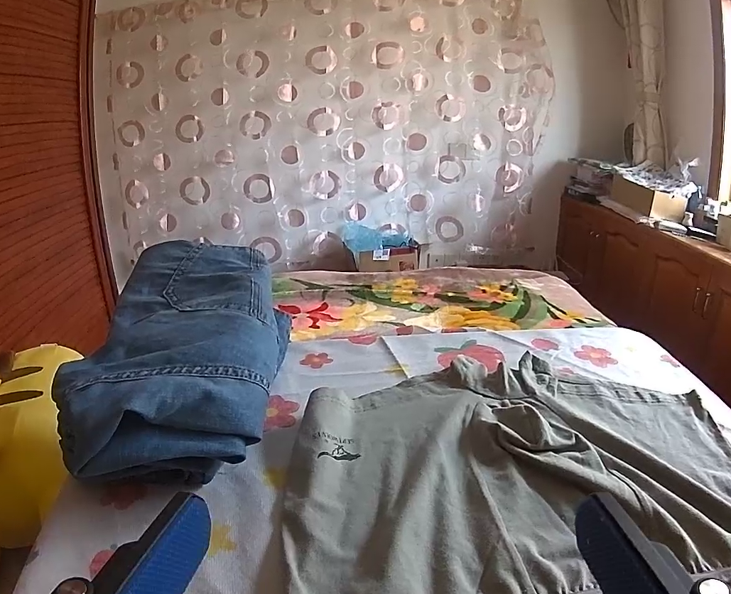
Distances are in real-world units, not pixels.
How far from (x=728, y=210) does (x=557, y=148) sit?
36.87 inches

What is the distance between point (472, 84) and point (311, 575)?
2.150 m

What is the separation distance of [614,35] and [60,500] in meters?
2.764

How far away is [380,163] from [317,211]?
1.216 ft

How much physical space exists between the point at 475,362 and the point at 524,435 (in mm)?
121

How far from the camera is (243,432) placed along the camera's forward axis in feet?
0.926

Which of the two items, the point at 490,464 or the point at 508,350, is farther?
the point at 508,350

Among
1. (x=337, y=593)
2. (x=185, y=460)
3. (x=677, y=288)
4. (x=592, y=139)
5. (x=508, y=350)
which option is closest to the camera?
(x=337, y=593)

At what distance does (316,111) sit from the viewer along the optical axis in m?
1.911

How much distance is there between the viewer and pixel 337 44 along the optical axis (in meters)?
1.810

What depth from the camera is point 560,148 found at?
2059 millimetres

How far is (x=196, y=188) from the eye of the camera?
6.437 ft

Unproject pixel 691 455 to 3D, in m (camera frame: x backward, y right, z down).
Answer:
(-0.292, 0.289, 0.127)

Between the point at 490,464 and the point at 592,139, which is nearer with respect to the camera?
the point at 490,464

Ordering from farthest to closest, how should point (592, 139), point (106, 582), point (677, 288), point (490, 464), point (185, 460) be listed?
point (592, 139)
point (677, 288)
point (490, 464)
point (185, 460)
point (106, 582)

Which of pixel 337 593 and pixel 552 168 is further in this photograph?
pixel 552 168

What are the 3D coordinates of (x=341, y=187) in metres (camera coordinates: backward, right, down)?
(-2.045, -0.116, -0.519)

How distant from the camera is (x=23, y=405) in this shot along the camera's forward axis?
1.565ft

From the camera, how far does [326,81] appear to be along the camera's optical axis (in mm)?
1870

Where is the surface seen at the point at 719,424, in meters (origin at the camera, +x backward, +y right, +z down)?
(-0.329, 0.363, 0.111)

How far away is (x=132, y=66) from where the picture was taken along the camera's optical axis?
1720 millimetres

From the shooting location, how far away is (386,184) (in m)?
2.063

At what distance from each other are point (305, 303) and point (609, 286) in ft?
4.574
